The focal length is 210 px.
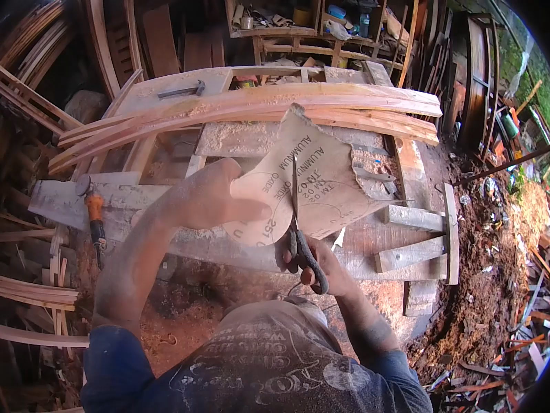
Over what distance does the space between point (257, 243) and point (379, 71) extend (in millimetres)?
1172

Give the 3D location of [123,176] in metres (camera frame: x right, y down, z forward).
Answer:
(-0.604, -0.127, 0.680)

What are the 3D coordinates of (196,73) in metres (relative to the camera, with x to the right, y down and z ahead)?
(-0.430, -0.762, 0.965)

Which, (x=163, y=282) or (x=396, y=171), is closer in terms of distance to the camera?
(x=396, y=171)

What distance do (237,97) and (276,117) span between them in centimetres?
16.0

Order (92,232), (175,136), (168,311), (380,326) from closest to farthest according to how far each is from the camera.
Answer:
(380,326), (92,232), (168,311), (175,136)

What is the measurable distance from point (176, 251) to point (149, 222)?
408 mm

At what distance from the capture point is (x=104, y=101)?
1.66 m

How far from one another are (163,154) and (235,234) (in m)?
1.75

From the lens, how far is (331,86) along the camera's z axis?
2.203ft

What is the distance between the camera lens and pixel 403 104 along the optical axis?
670 mm

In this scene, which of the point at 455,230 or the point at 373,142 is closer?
the point at 455,230

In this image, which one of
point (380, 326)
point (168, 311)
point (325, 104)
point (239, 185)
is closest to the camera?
point (239, 185)

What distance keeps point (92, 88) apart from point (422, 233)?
3.33m

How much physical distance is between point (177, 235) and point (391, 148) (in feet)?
2.71

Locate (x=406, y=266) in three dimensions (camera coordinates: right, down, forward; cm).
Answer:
(39.9, 17.6, 52.9)

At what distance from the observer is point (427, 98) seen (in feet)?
2.18

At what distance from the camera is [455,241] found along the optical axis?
501 millimetres

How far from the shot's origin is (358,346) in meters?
0.33

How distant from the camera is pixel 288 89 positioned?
0.67 metres

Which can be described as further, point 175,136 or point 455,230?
point 175,136

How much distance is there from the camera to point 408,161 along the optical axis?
26.59 inches

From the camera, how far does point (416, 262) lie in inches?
19.92
